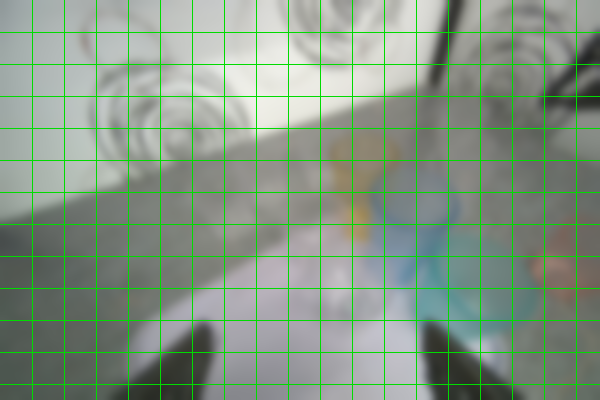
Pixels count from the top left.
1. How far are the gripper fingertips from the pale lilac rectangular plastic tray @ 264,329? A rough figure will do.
Looks like 23 cm.
